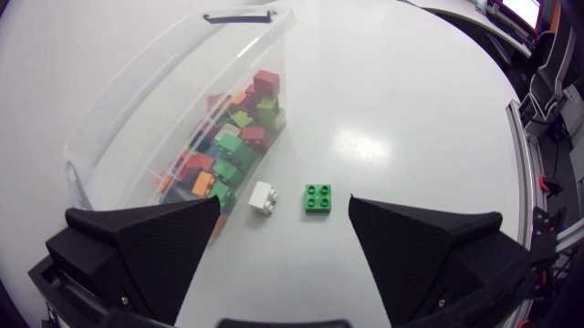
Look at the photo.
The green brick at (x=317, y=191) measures 3 centimetres across.
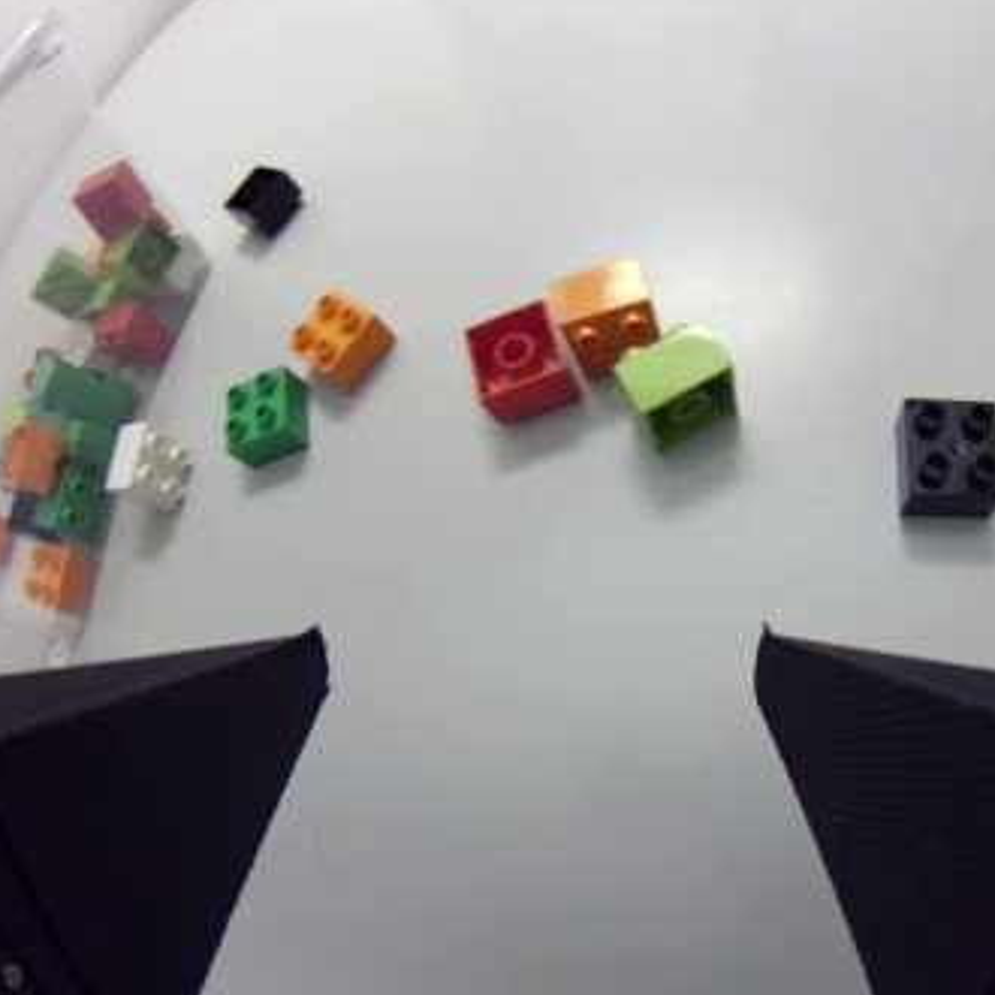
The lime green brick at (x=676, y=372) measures 3 centimetres across.
